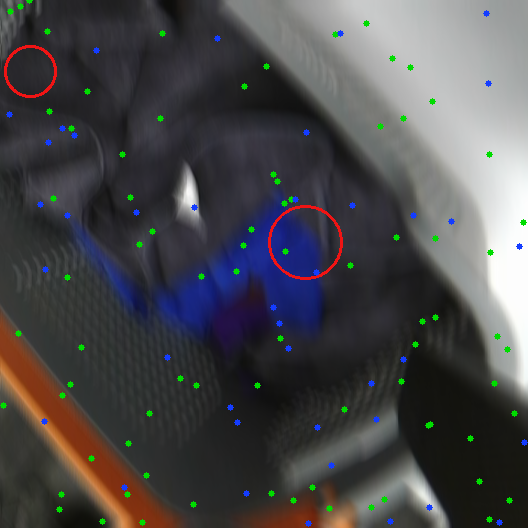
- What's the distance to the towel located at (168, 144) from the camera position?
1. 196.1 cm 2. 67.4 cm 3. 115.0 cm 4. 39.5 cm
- 4
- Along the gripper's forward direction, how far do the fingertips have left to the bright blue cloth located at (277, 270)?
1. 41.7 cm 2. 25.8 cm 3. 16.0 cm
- 2
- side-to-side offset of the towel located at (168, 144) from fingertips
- left: 0.9 cm
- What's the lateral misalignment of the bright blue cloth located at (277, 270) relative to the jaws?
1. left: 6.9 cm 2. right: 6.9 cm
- 2
